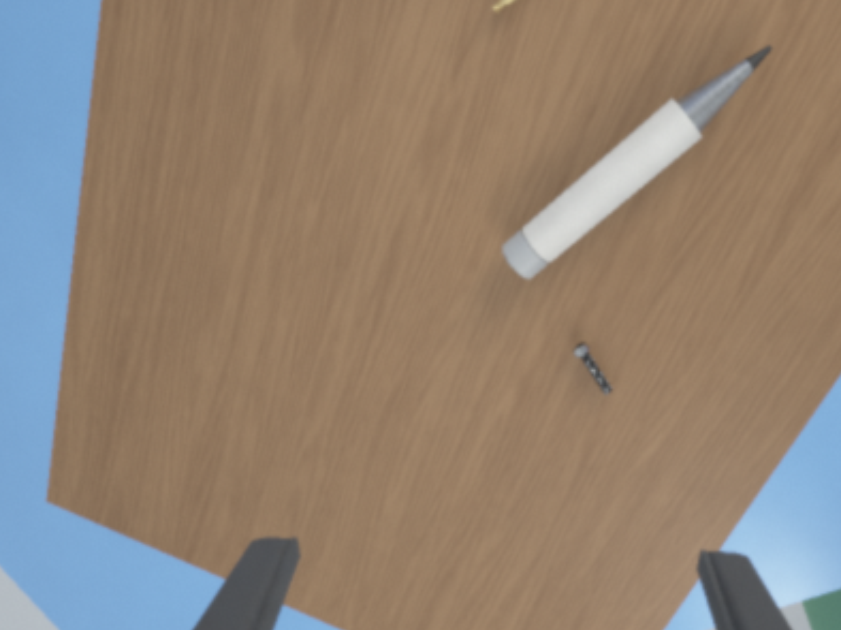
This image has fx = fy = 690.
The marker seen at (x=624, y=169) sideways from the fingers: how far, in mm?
46 millimetres to the right
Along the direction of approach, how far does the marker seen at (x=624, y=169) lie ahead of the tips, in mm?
186 millimetres
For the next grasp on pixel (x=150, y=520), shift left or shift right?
Left
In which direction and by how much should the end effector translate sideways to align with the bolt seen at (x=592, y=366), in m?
0.041 metres to the right
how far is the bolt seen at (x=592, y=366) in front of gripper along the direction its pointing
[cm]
18.9 centimetres
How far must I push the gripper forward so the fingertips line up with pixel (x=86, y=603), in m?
0.217 metres
